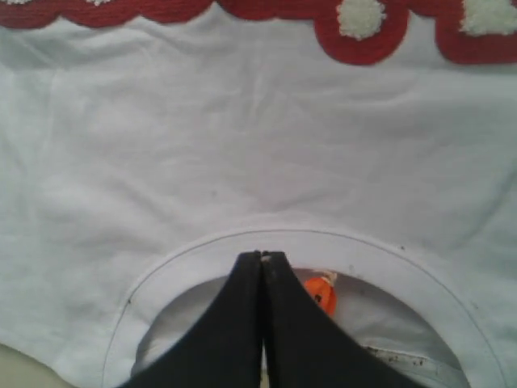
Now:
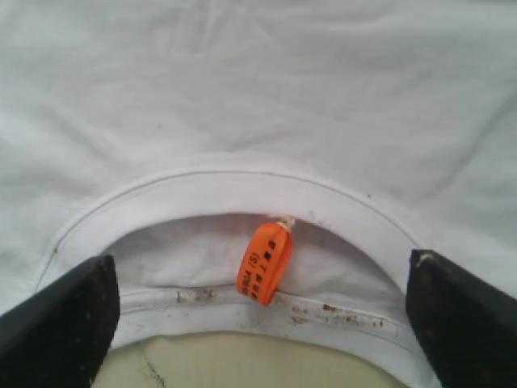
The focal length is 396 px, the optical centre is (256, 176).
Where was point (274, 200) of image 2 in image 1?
[317, 255]
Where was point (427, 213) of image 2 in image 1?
[458, 262]
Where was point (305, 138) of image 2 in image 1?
[342, 199]
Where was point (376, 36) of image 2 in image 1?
[400, 110]
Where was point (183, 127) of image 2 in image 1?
[234, 193]
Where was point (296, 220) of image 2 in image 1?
[338, 274]
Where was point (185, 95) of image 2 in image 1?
[235, 166]
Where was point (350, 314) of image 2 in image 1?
[391, 355]
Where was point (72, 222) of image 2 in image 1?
[142, 277]
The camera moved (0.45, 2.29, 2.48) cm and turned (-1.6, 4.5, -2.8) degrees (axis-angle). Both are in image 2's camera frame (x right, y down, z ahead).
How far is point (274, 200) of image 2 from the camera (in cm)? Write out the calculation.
In image 1: (317, 255)
Lens distortion: small
With the camera's turn undone = (317, 255) rotated by (1.6, -4.5, 2.8) degrees = (282, 245)
Parallax in y = 245 - 200 = 45 px
Pixels from centre = 245 - 176 = 69 px
Depth = (focal length × move down - pixels from centre × move ahead) / parallax = (396 × 2.29 - 69 × 2.48) / 45 = (906.84 - 171.12) / 45 = 735.72 / 45 = 16.3 cm
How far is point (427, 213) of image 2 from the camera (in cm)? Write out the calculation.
In image 1: (458, 262)
Lens distortion: small
With the camera's turn undone = (458, 262) rotated by (1.6, -4.5, 2.8) degrees = (415, 256)
Parallax in y = 256 - 213 = 43 px
Pixels from centre = 256 - 176 = 80 px
Depth = (focal length × move down - pixels from centre × move ahead) / parallax = (396 × 2.29 - 80 × 2.48) / 43 = (906.84 - 198.4) / 43 = 708.44 / 43 = 16.5 cm
